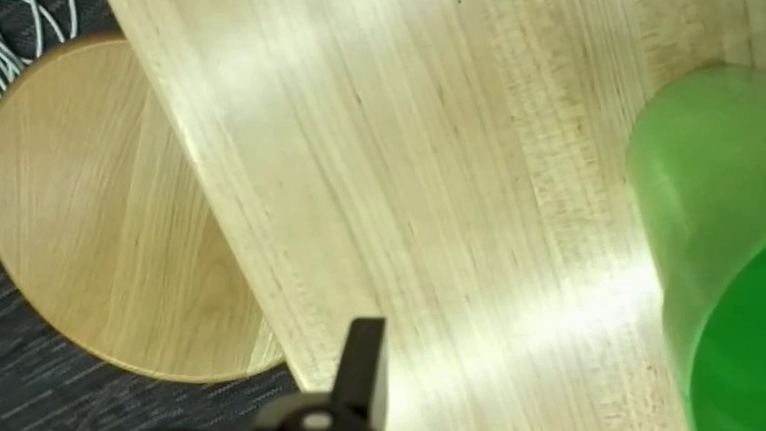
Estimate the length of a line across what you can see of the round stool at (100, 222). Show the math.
Physical size ≈ 30.7 cm
Endpoints: (26, 69), (176, 380)
Size in the image = √((176 − 26)² + (380 − 69)²) = 345 px
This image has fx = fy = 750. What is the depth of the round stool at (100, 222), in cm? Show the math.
Distance = focal length × physical size / size in the image = 750 × 30.7 / 345 = 66.7 cm
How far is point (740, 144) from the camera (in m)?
0.187
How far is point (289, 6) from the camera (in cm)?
27.5
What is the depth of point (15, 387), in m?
1.588
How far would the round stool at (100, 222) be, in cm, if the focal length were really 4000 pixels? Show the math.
Distance = focal length × physical size / size in the image = 4000 × 30.7 / 345 = 355.9 cm
